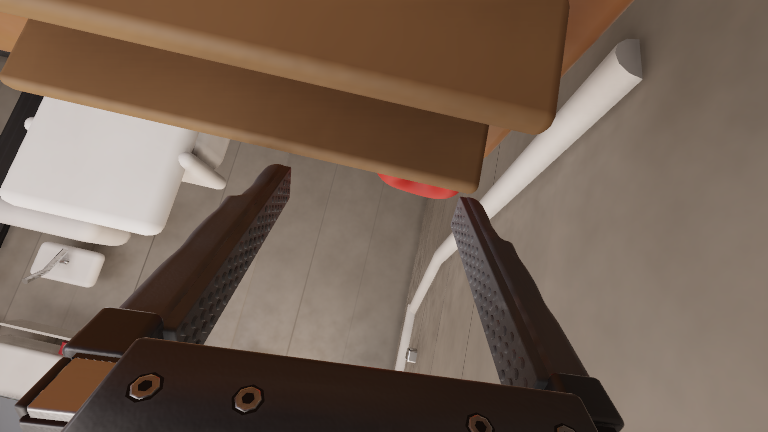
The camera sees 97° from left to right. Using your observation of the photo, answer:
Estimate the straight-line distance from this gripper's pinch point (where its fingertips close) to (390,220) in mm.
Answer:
1868

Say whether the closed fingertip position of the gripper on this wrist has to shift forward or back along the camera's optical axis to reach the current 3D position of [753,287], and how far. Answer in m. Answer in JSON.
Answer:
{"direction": "forward", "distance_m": 0.052}

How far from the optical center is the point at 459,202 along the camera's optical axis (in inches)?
6.49

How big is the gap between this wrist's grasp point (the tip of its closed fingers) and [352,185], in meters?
1.915

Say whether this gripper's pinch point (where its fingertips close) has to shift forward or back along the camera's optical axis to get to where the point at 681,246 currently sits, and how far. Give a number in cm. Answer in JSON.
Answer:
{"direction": "forward", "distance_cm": 11.0}

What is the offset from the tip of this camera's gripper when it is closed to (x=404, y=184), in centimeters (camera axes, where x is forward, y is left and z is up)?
(0.6, -1.5, 0.7)

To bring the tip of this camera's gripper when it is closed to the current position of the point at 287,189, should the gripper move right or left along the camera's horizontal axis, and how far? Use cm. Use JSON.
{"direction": "left", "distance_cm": 3.9}

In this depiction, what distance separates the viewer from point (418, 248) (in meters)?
1.951

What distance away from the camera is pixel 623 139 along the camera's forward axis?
1.250ft

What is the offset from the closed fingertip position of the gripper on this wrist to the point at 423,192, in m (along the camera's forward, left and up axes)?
(0.010, -0.025, 0.003)

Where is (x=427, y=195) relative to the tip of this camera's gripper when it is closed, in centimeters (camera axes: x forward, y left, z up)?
(1.1, -2.8, 0.1)

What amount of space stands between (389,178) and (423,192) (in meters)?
0.025

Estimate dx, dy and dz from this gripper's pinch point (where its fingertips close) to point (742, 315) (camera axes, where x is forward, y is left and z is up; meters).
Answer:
(0.055, -0.238, -0.074)

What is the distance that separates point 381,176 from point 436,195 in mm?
31

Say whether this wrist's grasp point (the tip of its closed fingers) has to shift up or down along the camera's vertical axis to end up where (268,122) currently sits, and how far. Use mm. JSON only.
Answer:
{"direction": "up", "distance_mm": 25}

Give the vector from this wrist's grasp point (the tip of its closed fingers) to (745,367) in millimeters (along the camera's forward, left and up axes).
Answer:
(46, -231, -104)

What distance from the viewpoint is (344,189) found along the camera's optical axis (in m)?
2.059

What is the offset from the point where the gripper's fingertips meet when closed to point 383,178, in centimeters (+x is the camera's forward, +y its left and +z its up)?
(-0.3, -0.5, 0.9)

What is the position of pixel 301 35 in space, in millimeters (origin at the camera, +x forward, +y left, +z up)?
(74, 18, 39)
